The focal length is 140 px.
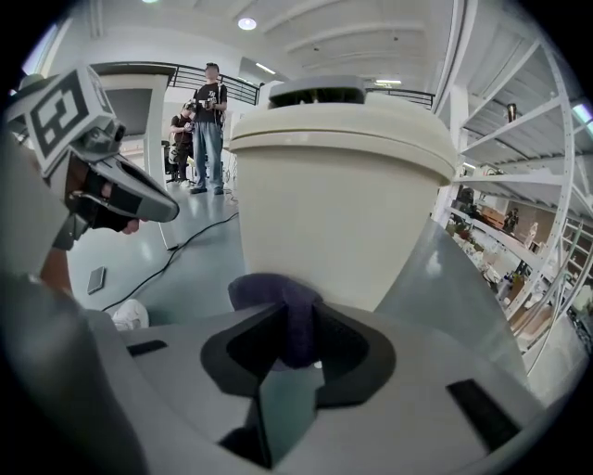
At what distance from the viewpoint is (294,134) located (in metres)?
0.075

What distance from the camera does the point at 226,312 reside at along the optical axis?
33.4cm

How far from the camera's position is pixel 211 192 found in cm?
177.1

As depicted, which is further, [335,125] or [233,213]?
[233,213]

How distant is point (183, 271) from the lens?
1.409 feet

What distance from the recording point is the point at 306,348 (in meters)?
0.095

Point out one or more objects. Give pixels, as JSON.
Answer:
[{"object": "dark purple cloth", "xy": [287, 311]}]

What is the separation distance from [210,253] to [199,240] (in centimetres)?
14.8

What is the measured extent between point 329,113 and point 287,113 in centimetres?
2.7

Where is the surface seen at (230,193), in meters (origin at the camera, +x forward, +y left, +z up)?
(1.757, 0.913, 0.535)

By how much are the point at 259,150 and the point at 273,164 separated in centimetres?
1.7

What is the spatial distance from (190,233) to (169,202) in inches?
29.19

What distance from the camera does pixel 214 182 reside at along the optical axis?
177.0 centimetres

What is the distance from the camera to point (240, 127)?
9.3 cm

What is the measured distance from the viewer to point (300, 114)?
2.72 inches

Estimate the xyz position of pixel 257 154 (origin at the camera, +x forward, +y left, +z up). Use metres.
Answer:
(0.102, 0.032, 0.063)

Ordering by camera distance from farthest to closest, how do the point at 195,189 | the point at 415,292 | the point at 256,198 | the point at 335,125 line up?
1. the point at 195,189
2. the point at 415,292
3. the point at 256,198
4. the point at 335,125

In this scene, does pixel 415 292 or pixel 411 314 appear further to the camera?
pixel 415 292
